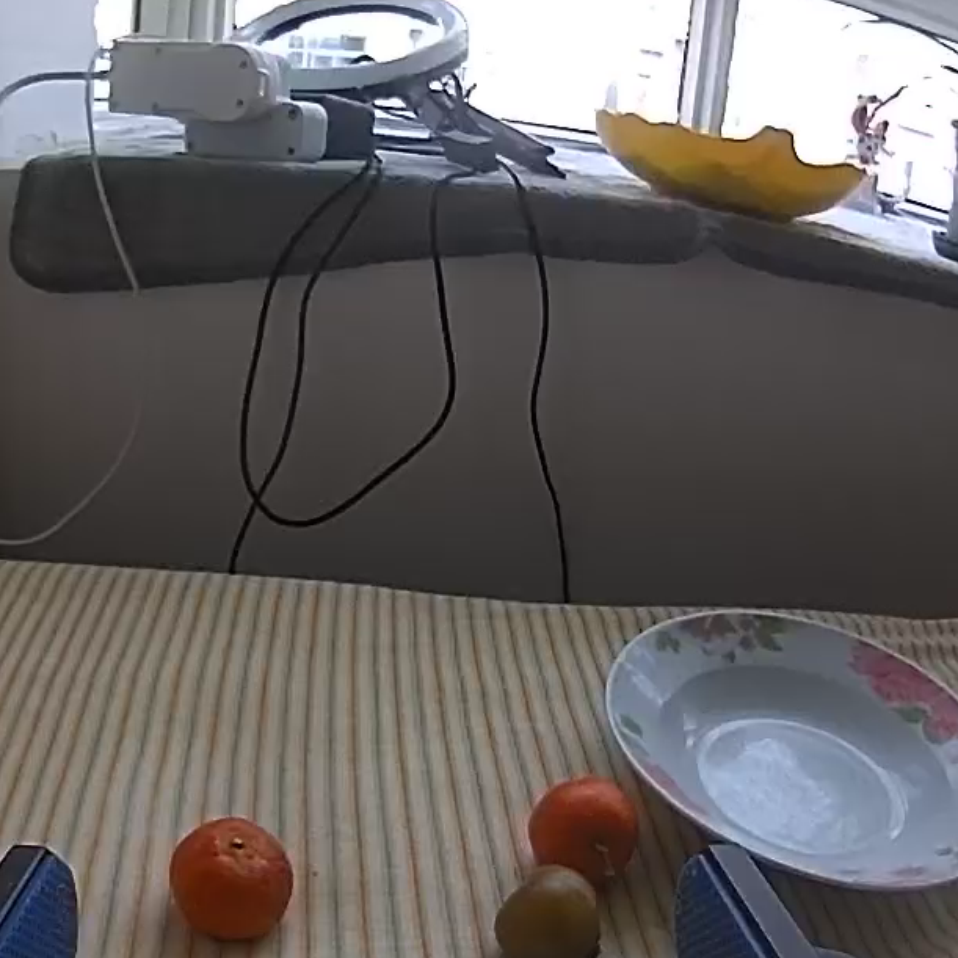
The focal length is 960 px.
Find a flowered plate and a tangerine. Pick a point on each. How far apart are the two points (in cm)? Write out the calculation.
Flowered plate: pixel (946, 718), depth ≈ 37.2 cm
Tangerine: pixel (232, 878), depth ≈ 28.1 cm
Difference across the image ≈ 29.8 cm
Depth difference = 37.2 - 28.1 = 9.1 cm
Total distance = √(difference across the image² + depth difference²) = √(29.8² + 9.1²) = 31.2 cm
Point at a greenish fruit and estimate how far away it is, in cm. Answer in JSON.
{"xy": [549, 918], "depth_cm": 27.9}
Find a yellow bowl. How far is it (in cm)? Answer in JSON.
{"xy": [726, 162], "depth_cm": 52.1}
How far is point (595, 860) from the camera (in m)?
0.306
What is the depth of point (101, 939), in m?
0.282
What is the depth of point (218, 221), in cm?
53.6
